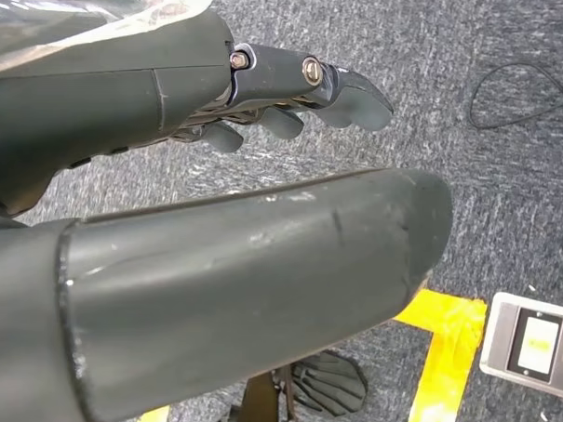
Say which is more distant from the camera: the spot at column 257, row 152 or the spot at column 407, row 326.
[1] the spot at column 407, row 326 [2] the spot at column 257, row 152
2
Say which is more distant from the camera: the spot at column 524, row 145 or the spot at column 163, row 198.
[1] the spot at column 524, row 145 [2] the spot at column 163, row 198
2
Say which is more distant from the camera: the spot at column 556, row 249 or the spot at column 91, row 193.
[1] the spot at column 556, row 249 [2] the spot at column 91, row 193
2
